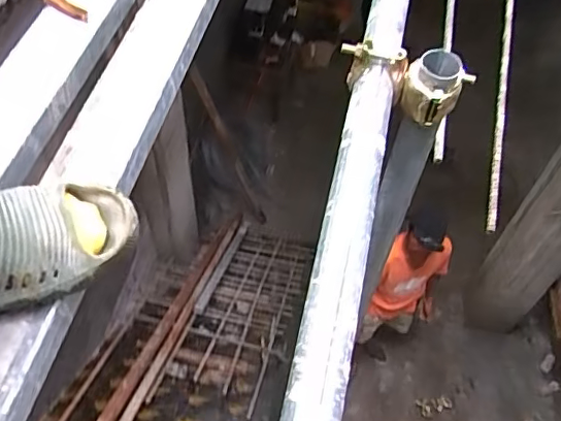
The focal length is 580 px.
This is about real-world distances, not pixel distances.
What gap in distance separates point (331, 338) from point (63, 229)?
243mm

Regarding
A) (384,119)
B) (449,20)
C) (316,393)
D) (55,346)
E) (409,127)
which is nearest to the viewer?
(316,393)

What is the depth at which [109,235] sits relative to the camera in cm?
51.1

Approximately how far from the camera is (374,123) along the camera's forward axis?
628mm

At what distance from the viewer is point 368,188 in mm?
569

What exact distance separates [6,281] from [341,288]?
276 millimetres

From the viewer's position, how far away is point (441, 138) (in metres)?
1.200

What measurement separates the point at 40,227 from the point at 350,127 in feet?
1.073

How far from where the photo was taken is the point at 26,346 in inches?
19.03

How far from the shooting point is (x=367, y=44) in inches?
26.20

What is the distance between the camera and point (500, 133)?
135.3 centimetres

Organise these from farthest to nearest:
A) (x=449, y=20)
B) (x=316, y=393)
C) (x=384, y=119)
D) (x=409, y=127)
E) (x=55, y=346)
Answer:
(x=449, y=20), (x=409, y=127), (x=384, y=119), (x=55, y=346), (x=316, y=393)

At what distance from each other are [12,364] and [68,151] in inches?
8.94

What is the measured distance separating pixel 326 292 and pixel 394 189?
35.8 centimetres

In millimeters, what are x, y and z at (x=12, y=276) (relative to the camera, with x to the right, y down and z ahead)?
(-215, 53, 469)

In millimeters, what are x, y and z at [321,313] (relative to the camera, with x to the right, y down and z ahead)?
(35, 87, 491)

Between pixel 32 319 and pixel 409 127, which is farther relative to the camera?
pixel 409 127

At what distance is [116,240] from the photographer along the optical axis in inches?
19.62

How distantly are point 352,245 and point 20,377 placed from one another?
30.0cm

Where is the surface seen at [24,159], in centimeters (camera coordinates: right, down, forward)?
(-27.3, -5.4, 62.3)

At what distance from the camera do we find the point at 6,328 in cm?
49.1

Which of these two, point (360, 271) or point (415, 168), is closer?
point (360, 271)

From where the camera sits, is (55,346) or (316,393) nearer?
(316,393)
